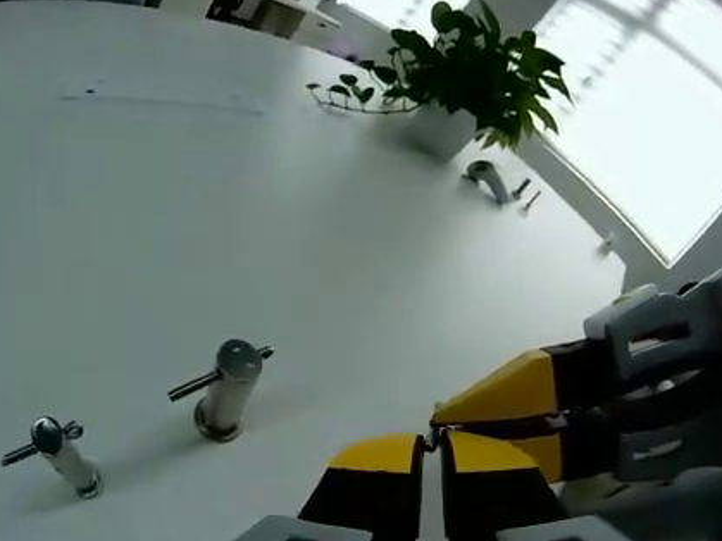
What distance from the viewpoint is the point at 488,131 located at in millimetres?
757

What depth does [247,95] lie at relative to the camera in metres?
0.497

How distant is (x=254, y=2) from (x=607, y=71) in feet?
12.002

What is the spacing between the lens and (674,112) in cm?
147.2

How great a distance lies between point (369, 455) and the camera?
91 mm

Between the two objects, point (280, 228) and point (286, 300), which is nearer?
point (286, 300)

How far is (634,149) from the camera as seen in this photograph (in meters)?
1.703

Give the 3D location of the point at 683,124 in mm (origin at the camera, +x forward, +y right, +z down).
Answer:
(1451, 1930, -939)

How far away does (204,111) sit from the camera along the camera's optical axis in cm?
40.1

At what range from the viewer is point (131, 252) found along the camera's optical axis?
0.711 ft

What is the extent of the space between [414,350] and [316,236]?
137 millimetres

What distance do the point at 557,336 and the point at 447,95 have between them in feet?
1.601

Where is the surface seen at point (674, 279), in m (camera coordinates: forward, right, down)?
(1.622, 1.899, 0.054)

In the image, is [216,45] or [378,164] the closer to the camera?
[378,164]

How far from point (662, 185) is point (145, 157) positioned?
2.470 meters

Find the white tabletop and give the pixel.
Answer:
(57, 198)

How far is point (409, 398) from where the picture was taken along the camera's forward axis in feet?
0.825

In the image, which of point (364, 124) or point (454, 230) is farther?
point (364, 124)
